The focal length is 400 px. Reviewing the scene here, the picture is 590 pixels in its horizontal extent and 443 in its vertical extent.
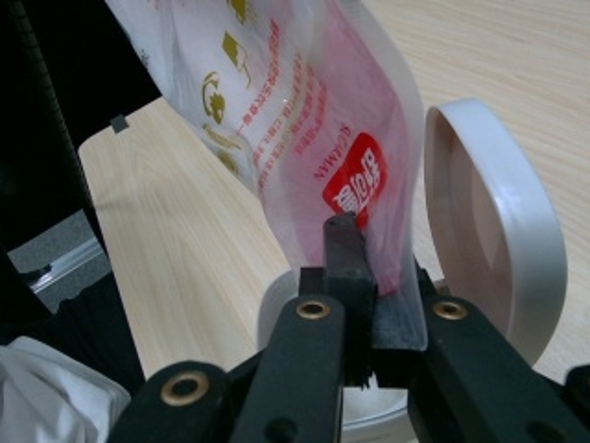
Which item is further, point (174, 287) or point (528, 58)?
point (528, 58)

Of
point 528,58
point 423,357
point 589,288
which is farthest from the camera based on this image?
point 528,58

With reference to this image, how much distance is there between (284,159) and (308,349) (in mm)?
79

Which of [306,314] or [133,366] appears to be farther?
[133,366]

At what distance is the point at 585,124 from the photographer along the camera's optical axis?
1.043 feet

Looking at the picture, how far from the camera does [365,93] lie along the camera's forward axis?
0.283ft

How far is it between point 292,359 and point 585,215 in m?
0.29

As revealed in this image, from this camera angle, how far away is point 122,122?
0.58 metres

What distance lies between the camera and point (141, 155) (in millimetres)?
509

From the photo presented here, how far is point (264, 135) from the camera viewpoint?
0.14 meters

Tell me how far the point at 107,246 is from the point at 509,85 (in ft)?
1.42

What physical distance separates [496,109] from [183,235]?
31.9 cm

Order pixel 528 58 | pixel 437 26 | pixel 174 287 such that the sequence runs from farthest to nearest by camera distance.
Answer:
pixel 437 26, pixel 528 58, pixel 174 287

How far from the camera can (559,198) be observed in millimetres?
282

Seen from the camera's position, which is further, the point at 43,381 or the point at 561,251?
the point at 43,381

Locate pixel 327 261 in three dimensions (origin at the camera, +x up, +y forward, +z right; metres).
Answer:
(-0.009, 0.086, 0.007)

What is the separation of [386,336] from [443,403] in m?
0.01

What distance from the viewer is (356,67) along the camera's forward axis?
86 millimetres

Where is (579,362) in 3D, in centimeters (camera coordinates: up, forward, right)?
(-8.0, 21.5, 16.2)

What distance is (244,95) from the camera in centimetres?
13.5

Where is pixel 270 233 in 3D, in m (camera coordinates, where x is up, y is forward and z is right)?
(-0.011, 0.354, -0.021)

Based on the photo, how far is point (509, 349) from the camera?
0.06 metres

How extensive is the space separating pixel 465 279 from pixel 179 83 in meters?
0.13
